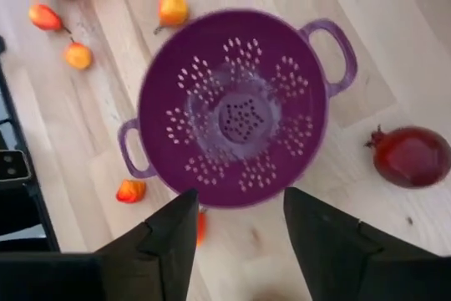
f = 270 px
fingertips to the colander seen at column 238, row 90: 16.8 cm.
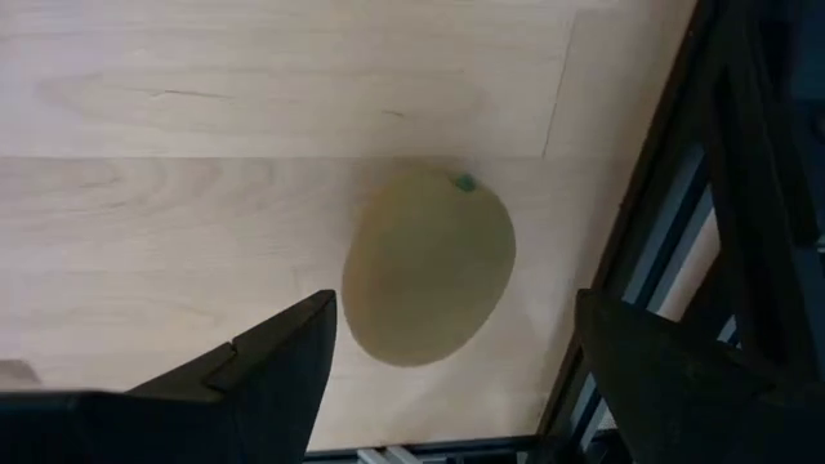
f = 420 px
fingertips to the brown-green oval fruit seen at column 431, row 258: 2.1 cm.
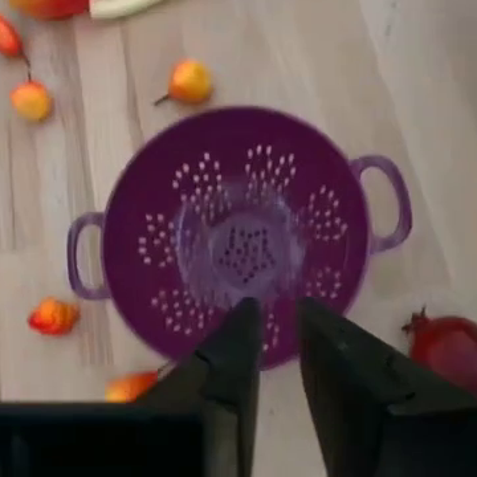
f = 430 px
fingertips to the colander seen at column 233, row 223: 18.9 cm.
